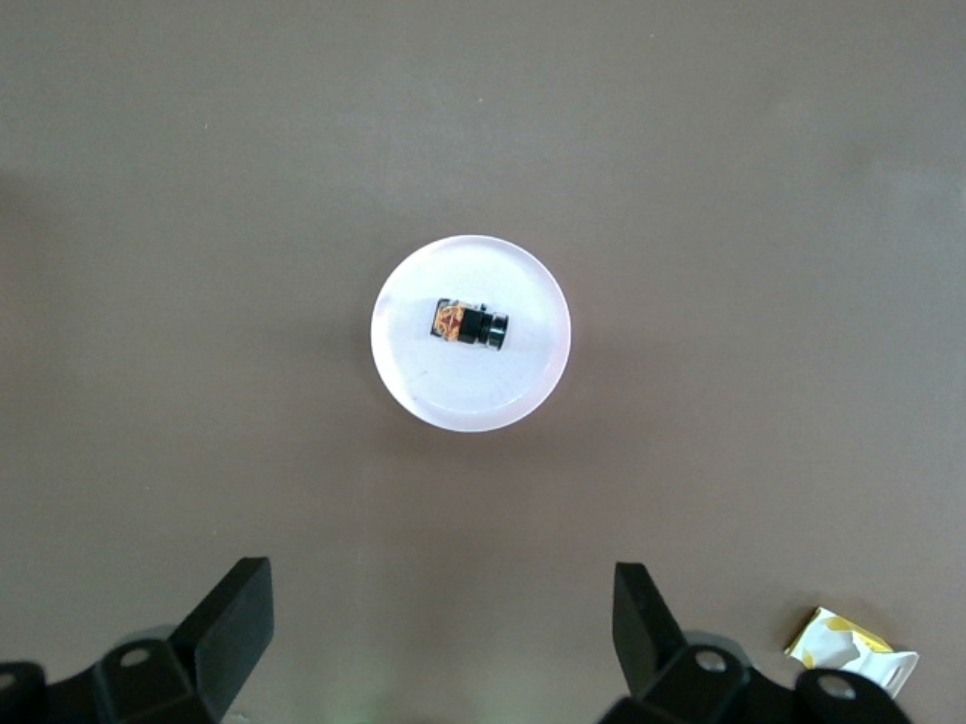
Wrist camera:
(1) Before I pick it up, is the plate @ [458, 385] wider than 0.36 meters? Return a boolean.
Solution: false
